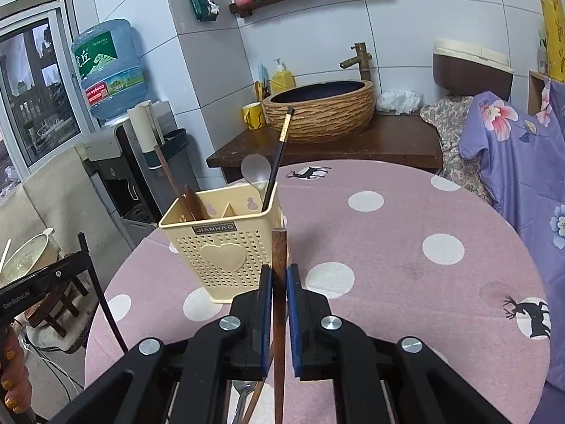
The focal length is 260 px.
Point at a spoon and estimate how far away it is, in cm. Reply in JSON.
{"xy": [255, 168], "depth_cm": 30.3}
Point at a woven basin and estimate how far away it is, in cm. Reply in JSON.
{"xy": [335, 108], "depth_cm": 68.4}
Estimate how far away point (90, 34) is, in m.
0.589
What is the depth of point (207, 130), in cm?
93.4
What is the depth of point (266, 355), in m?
0.070
